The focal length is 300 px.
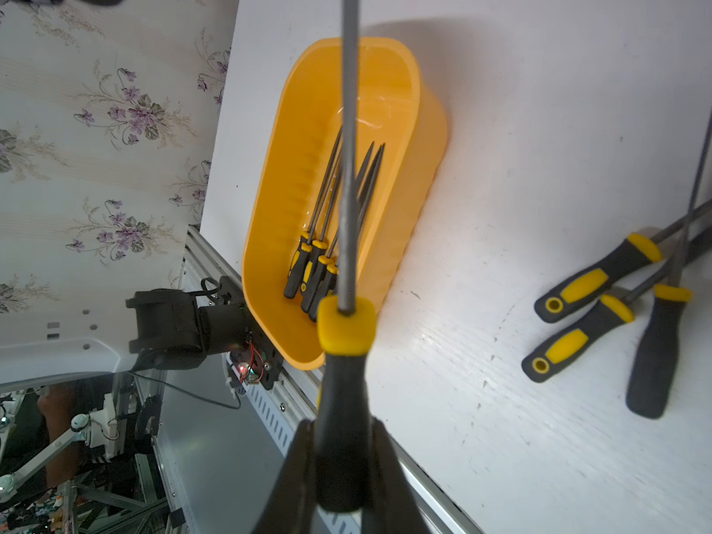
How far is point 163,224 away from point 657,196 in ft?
2.272

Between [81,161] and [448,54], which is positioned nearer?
[448,54]

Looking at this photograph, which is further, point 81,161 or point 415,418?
point 81,161

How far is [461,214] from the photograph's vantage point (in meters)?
0.232

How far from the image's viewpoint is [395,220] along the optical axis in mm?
221

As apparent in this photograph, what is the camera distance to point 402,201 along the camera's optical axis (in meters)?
0.218

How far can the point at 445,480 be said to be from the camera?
0.236 m

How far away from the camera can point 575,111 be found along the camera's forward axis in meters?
0.188

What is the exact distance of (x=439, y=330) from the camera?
241 mm

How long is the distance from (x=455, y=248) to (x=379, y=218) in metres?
0.070

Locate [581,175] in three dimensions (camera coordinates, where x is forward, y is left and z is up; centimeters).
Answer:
(18.6, -13.1, 5.0)

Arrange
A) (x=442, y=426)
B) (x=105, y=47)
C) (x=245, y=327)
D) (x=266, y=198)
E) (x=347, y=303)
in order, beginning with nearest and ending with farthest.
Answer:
(x=347, y=303)
(x=442, y=426)
(x=266, y=198)
(x=245, y=327)
(x=105, y=47)

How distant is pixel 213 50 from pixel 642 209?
2.142ft

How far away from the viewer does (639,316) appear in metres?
0.170

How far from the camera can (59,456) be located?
3.178ft

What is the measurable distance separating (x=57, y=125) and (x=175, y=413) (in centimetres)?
56.1

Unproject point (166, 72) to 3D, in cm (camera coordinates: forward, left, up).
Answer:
(50.0, 33.5, 32.0)

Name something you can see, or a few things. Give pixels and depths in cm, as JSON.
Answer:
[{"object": "storage box", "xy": [266, 222], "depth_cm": 32.5}]
